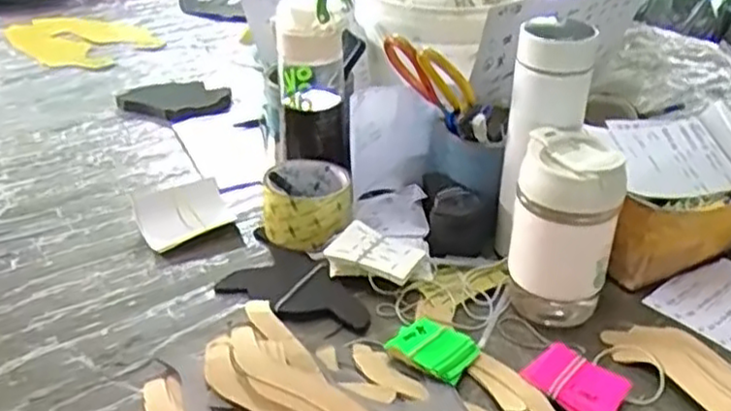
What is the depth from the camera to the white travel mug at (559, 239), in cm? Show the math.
Opposite edges: (584, 128), (537, 323)
True span parallel to the image plane ≈ 17.0 cm
Apparent span = √((584 - 537)² + (323 - 128)²) = 201 px
Focal length ≈ 720 px
Depth = focal length × true span / apparent span = 720 × 17.0 / 201 = 60.9 cm
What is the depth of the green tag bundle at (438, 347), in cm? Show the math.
Opposite edges: (398, 329), (470, 366)
True span parallel to the image plane ≈ 6.5 cm
Apparent span = √((470 - 398)² + (366 - 329)²) = 81 px
Depth = focal length × true span / apparent span = 720 × 6.5 / 81 = 57.8 cm
